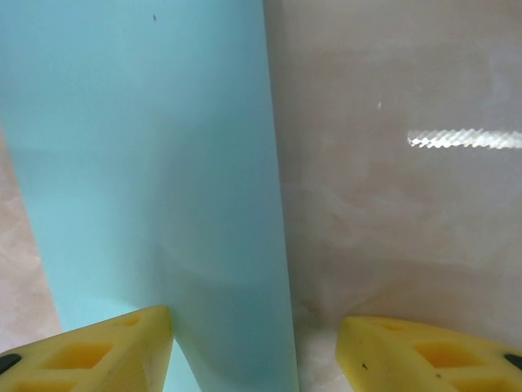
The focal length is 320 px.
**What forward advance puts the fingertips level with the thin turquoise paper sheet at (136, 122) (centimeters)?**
approximately 1.0 cm

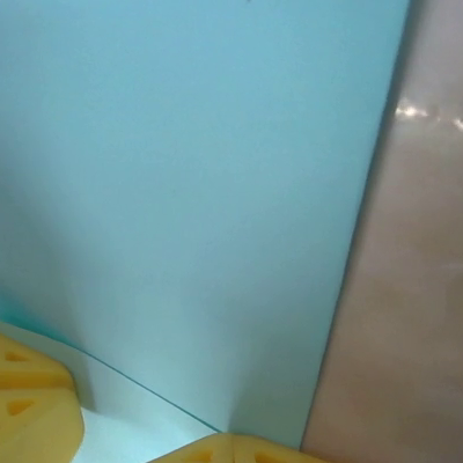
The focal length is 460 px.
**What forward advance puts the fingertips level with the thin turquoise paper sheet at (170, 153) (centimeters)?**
approximately 0.9 cm

